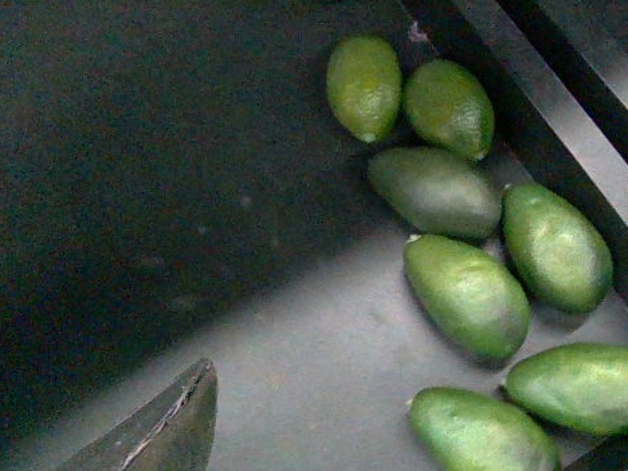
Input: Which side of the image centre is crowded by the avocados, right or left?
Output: right
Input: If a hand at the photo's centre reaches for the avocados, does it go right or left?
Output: right
